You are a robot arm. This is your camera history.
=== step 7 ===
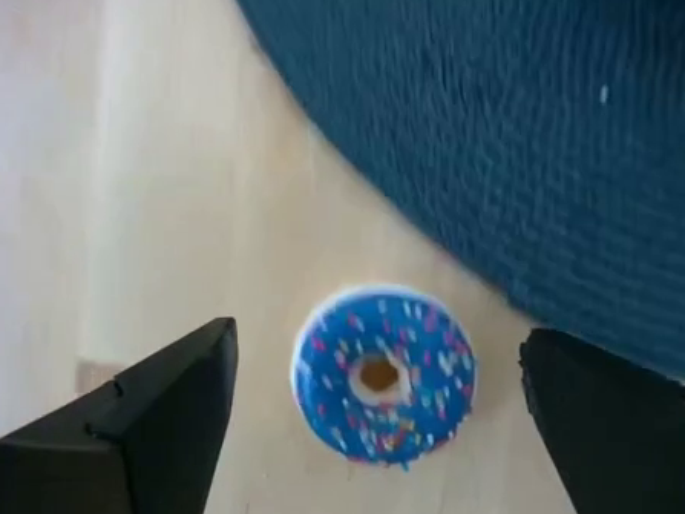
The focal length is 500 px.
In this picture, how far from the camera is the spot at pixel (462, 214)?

roughly 5.3 inches

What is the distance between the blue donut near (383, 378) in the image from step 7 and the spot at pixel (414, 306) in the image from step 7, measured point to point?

roughly 0.8 inches

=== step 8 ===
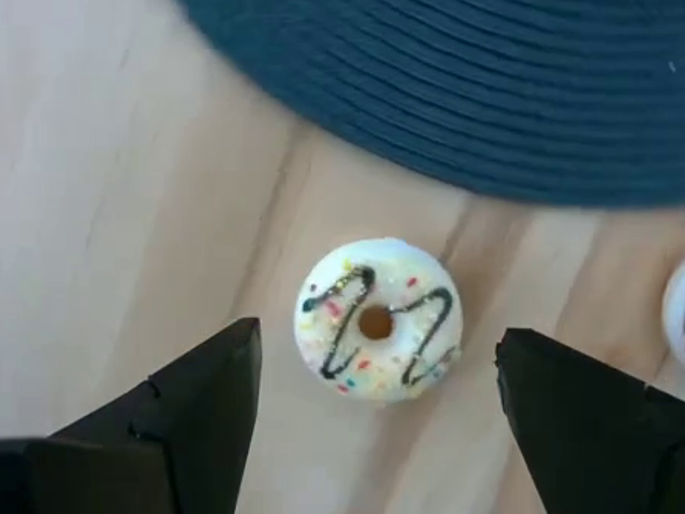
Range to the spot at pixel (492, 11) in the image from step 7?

roughly 5.2 inches

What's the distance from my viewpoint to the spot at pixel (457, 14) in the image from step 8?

roughly 5.6 inches

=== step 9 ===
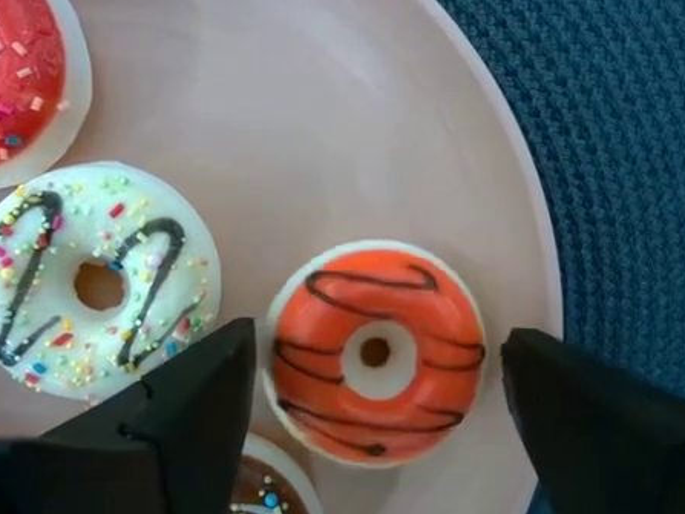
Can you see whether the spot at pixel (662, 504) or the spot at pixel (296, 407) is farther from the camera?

the spot at pixel (296, 407)

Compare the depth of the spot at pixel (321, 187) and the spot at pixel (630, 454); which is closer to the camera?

the spot at pixel (630, 454)

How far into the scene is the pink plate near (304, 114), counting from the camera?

roughly 4.5 inches

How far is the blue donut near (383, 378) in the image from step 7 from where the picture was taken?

roughly 5.1 inches

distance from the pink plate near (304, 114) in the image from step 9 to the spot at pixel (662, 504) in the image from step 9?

roughly 3.8 inches

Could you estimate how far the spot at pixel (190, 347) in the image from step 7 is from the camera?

roughly 3.4 inches

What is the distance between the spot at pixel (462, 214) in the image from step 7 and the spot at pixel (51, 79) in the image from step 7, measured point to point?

roughly 4.9 inches

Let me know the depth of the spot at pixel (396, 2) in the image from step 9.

roughly 3.9 inches

